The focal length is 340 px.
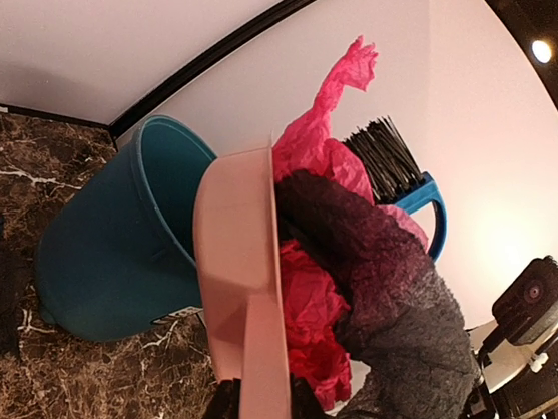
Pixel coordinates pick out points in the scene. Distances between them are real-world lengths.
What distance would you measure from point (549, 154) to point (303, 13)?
64.6 centimetres

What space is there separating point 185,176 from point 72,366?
325mm

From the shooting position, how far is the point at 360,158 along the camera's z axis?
0.422 feet

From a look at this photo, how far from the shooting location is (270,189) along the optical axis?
0.123 metres

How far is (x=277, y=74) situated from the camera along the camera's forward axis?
73.0 centimetres

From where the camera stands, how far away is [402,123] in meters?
0.675

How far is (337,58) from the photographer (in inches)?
27.46

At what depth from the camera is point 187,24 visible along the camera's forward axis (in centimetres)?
61.5

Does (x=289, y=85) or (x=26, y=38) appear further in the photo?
(x=289, y=85)

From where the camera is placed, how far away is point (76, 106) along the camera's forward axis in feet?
2.112

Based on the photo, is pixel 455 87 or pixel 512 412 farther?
pixel 455 87

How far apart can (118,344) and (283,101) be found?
1.909ft

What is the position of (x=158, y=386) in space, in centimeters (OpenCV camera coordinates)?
(-20.0, 30.2, 50.6)

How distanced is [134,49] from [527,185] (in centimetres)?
86.9

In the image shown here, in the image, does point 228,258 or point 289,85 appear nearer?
point 228,258

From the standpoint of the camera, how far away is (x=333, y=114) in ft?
2.322

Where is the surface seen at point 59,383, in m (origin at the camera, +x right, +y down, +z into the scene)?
(-0.283, 0.229, 0.345)

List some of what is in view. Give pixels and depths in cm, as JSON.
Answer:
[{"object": "dustpan", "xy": [236, 269], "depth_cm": 12.5}]
